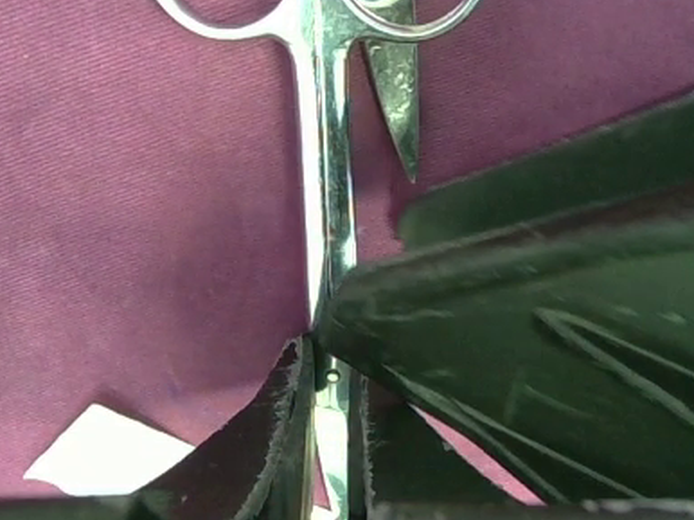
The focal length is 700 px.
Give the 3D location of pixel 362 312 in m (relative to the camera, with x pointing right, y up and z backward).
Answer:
(0.002, -0.007, -0.100)

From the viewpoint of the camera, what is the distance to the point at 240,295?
141 millimetres

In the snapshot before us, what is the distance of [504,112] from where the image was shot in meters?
0.14

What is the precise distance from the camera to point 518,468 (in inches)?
3.87

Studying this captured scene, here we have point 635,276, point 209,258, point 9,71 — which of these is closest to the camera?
point 635,276

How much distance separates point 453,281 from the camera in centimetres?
9.0

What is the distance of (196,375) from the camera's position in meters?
0.15

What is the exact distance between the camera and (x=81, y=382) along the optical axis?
0.468 ft

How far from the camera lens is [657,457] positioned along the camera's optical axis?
0.09 m

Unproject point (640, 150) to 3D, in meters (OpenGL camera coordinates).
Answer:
(0.049, 0.018, -0.113)

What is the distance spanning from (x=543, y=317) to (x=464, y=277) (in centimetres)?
1.1

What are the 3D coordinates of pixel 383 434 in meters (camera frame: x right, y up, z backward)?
(0.005, -0.023, -0.093)

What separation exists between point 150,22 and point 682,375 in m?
0.09

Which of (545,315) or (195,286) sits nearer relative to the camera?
(545,315)

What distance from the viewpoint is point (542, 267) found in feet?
0.27

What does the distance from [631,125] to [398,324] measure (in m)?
0.05

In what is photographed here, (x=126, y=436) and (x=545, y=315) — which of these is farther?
(x=126, y=436)

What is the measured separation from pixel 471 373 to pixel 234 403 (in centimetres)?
7.3

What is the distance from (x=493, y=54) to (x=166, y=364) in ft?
0.29

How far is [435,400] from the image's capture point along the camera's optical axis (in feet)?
0.33

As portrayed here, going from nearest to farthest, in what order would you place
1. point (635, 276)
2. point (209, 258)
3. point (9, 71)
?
point (635, 276) < point (9, 71) < point (209, 258)
